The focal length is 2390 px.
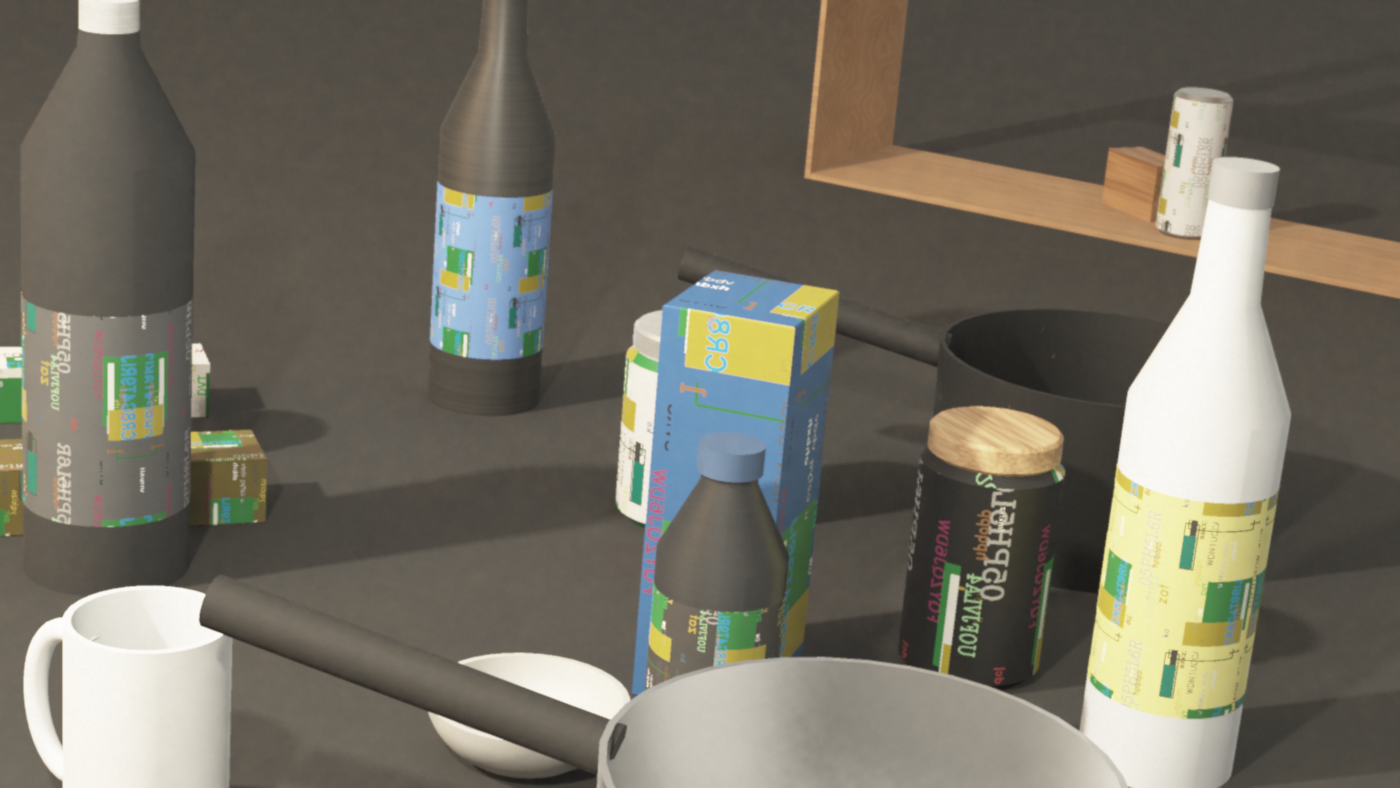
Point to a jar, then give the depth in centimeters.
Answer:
(982,545), 121.3 centimeters

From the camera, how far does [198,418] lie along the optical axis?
5.075 feet

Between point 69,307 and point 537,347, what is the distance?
442 millimetres

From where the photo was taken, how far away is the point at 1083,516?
4.502ft

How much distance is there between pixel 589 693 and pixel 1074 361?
1.689 feet

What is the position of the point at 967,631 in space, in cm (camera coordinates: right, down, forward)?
(13.7, 12.2, 122.8)

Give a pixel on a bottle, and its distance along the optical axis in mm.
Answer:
(106,319), 1221 mm

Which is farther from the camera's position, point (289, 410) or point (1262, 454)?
point (289, 410)

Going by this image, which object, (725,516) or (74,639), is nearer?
(74,639)

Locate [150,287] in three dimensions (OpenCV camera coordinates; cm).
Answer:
(-28.2, -5.5, 122.6)

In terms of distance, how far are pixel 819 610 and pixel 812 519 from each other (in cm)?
12.0

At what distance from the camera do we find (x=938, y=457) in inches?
48.10

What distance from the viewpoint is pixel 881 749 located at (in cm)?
99.6

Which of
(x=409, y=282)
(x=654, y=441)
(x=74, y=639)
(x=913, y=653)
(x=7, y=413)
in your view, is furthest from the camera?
(x=409, y=282)

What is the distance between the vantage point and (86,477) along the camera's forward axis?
124.6 centimetres

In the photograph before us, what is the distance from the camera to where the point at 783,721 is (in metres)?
0.991

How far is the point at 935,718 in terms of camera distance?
98.6 centimetres

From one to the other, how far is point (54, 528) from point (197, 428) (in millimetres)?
274

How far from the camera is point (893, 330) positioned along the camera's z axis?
1461 millimetres
